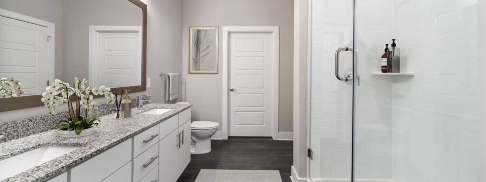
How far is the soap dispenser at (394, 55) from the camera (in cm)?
148.8
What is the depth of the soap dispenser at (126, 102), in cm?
178.4
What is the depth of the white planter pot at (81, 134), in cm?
117.8
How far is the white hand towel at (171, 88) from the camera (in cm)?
320.7
